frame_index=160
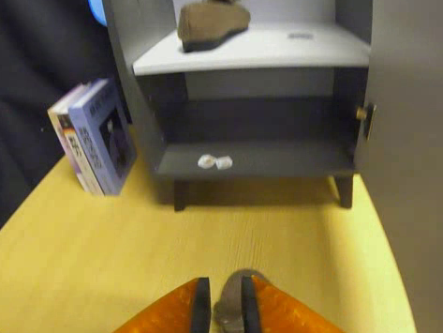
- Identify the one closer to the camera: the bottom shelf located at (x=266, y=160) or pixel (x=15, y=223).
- The bottom shelf located at (x=266, y=160)
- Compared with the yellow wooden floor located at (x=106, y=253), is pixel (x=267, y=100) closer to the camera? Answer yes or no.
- No
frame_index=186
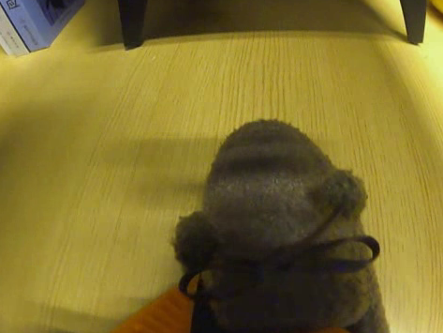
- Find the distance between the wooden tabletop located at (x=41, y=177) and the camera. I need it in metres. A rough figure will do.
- 0.11 meters
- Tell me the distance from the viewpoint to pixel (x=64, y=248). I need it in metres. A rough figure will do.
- 0.10 meters
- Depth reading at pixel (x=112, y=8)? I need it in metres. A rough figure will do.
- 0.19 meters
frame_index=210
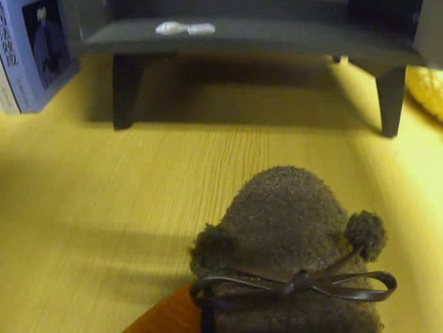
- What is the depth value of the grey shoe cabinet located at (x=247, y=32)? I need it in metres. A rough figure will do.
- 0.12 meters
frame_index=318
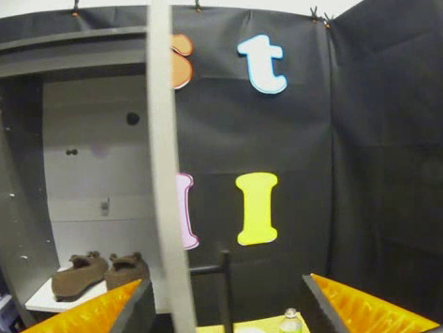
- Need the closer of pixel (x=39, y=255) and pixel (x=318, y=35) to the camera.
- Pixel (x=39, y=255)
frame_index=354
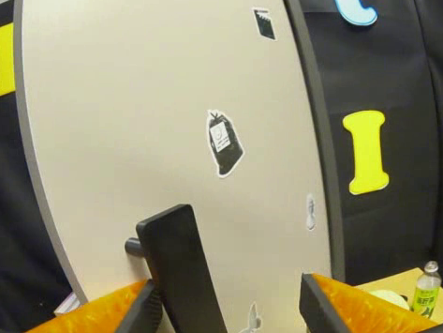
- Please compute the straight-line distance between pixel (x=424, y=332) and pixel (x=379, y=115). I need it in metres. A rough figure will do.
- 1.08 meters
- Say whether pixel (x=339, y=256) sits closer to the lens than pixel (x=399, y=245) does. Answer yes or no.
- Yes
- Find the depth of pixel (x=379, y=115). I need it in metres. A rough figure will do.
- 0.99 meters
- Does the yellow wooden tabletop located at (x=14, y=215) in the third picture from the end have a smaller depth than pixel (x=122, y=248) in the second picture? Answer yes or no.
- No
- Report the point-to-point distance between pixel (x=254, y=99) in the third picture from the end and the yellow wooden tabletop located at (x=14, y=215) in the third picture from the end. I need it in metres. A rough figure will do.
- 0.15 meters
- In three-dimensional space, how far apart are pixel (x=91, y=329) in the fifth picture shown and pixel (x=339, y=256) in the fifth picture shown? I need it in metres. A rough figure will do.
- 0.41 meters
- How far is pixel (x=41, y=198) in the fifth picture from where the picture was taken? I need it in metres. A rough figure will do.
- 0.11 meters
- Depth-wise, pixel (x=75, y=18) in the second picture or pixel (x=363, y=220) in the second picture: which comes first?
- Pixel (x=363, y=220) in the second picture
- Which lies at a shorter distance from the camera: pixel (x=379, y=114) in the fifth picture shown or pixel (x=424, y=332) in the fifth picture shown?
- Pixel (x=424, y=332) in the fifth picture shown
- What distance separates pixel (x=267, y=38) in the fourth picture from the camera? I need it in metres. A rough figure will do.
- 1.23 meters
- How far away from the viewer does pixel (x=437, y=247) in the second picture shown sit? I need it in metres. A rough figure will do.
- 0.08 meters
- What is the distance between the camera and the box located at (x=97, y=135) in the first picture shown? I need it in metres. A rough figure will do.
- 0.25 meters
